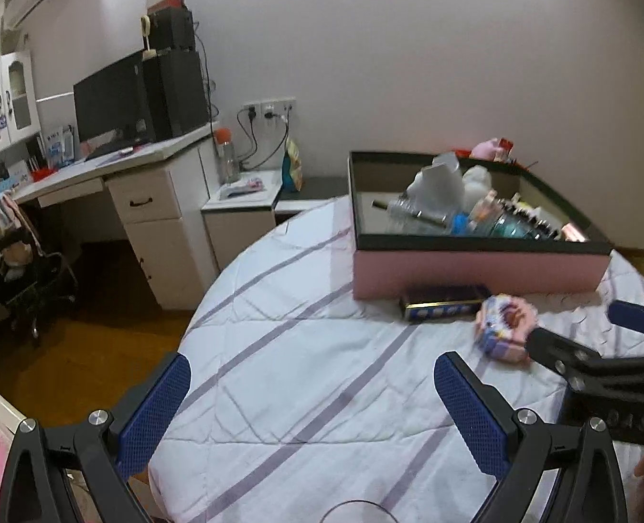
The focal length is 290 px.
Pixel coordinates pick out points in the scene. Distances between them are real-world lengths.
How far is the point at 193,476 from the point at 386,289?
0.617ft

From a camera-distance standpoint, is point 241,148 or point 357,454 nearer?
point 357,454

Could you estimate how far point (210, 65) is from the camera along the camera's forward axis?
1075 mm

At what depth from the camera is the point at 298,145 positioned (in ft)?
4.275

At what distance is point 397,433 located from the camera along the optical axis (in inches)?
5.49

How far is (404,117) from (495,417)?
136.7 cm

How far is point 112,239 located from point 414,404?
226.0cm

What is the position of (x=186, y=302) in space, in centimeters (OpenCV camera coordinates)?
(-60.0, 17.8, 119.7)

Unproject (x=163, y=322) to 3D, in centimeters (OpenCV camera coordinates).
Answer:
(-72.1, 27.6, 118.1)

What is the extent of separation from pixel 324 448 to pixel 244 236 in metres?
1.079

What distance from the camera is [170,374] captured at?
0.087 m

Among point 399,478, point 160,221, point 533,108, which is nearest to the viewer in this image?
point 399,478

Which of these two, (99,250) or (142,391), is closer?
(142,391)

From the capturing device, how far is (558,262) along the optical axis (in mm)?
200

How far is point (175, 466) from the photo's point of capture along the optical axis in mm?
121

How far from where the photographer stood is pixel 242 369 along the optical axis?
0.179 m

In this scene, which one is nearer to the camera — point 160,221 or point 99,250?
point 160,221

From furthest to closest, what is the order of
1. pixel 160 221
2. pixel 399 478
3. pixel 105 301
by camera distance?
pixel 105 301, pixel 160 221, pixel 399 478

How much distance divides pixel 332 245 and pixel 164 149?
812 millimetres

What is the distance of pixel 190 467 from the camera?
0.121 meters

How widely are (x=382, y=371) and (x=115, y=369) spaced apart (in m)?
1.251

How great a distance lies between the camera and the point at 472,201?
313 millimetres

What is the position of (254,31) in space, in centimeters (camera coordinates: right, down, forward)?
(-28.5, -102.3, 98.6)
